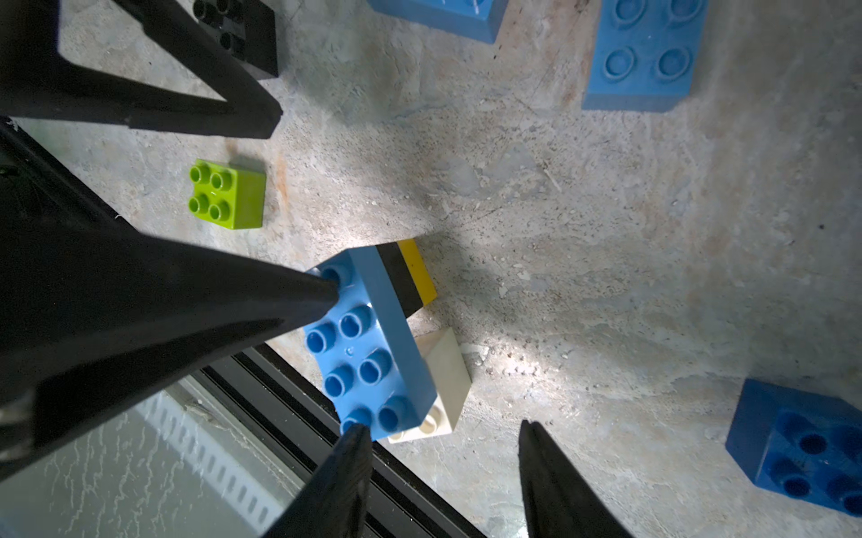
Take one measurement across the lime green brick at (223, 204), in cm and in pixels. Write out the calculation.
Real size ≈ 3.0 cm
Edge pixels: (220, 225), (231, 167)
Size in the image = √((231 − 220)² + (225 − 167)²) = 59 px
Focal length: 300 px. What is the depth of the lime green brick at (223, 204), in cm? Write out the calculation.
Depth = focal length × real size ÷ size in the image = 300 × 3.0 ÷ 59 = 15.3 cm
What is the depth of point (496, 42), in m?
0.130
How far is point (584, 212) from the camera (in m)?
0.132
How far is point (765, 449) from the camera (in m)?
0.111
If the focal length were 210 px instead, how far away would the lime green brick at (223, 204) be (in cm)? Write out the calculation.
Depth = focal length × real size ÷ size in the image = 210 × 3.0 ÷ 59 = 10.7 cm
